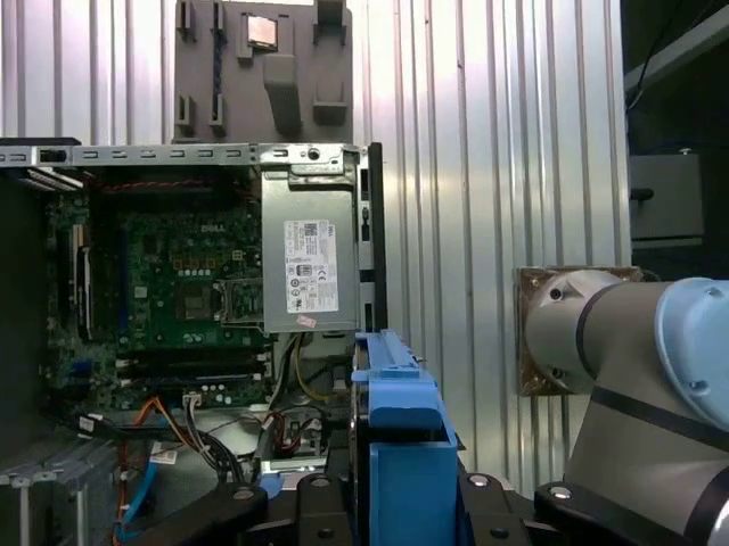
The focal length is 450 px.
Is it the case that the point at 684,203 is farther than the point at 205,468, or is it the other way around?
the point at 684,203

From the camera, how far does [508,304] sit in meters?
0.563

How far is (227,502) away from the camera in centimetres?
10.4

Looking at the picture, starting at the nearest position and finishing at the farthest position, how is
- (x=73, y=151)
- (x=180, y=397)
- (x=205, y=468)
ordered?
(x=73, y=151) < (x=180, y=397) < (x=205, y=468)

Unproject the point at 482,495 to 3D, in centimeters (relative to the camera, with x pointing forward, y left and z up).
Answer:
(10.8, -2.9, -5.2)

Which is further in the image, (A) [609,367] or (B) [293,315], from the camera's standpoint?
(A) [609,367]

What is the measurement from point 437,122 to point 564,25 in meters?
0.217

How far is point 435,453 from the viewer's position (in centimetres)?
11.1

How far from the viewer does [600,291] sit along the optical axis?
47.0 centimetres

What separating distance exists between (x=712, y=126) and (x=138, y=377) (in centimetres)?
190.2

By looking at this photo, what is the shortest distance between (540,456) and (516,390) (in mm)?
89

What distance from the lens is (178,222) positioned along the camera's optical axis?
0.509m

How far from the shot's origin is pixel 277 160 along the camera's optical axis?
0.369 m

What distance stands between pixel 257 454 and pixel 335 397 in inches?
4.95

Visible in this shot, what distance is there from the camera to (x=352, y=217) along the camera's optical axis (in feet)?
1.264

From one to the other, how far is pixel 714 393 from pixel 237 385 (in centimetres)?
43.9

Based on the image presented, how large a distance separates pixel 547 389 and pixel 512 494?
485 mm

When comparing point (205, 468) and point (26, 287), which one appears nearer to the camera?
point (26, 287)

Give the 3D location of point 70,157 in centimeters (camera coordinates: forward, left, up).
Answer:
(35.0, 22.8, 9.5)

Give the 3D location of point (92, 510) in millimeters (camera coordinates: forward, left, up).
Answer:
(386, 233, -201)

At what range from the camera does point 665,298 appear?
1.224 feet

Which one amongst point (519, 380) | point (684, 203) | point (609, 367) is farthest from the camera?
point (684, 203)

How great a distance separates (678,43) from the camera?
49.52 inches
